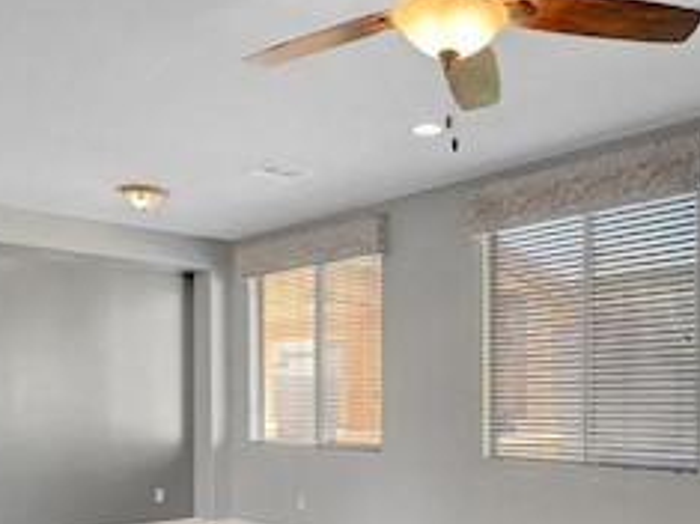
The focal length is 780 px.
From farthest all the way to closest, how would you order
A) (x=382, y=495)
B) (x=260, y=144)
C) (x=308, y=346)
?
(x=308, y=346) > (x=382, y=495) > (x=260, y=144)

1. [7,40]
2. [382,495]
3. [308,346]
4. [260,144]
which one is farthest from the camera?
[308,346]

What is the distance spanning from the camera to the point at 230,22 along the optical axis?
3.28 meters

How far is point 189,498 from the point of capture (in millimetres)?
7499

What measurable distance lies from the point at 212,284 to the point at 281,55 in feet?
16.7

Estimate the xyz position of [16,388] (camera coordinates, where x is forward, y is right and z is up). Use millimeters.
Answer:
(6718, -2721, -1098)

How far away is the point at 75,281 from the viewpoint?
7.18 m

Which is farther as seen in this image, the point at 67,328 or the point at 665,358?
the point at 67,328

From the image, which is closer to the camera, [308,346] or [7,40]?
[7,40]

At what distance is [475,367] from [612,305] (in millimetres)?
1066

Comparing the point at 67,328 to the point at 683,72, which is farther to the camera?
the point at 67,328

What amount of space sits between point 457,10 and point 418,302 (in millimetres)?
3537

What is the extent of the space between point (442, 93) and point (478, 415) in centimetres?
218

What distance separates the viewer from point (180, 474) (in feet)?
24.6

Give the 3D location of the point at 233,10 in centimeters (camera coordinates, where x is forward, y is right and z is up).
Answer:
(318, -40, 89)

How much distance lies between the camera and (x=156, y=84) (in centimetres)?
392

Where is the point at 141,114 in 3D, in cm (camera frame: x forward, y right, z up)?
(431, -102, 70)

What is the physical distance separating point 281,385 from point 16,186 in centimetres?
263

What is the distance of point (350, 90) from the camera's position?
3.91m

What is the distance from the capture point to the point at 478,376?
5.11 m

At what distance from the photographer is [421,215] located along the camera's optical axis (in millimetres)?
5742

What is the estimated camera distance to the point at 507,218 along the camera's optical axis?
5.02 meters

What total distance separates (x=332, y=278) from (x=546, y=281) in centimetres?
223
